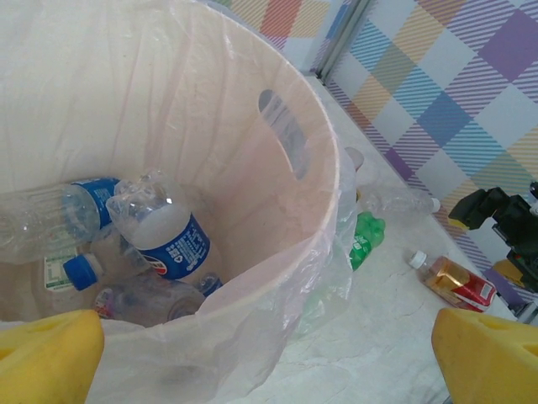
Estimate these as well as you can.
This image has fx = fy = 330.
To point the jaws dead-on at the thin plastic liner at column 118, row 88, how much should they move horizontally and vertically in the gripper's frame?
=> Just 5.3 in left and 1.3 in up.
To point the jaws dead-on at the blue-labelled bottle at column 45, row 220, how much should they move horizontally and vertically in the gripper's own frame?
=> The gripper should go 7.8 in left and 2.8 in down.
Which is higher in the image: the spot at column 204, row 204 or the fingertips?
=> In the image, the spot at column 204, row 204 appears higher than the fingertips.
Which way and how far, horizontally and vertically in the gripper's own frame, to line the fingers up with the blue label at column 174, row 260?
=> The in-plane displacement from the gripper axis to the blue label at column 174, row 260 amounts to 3.0 in left and 3.7 in down.
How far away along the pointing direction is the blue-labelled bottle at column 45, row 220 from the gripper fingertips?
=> The blue-labelled bottle at column 45, row 220: 7.5 in.
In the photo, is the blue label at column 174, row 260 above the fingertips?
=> Yes.
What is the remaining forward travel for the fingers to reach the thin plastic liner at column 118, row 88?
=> Around 10.0 in to go.
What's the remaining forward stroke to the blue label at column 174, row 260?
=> The blue label at column 174, row 260 is 6.4 in ahead.
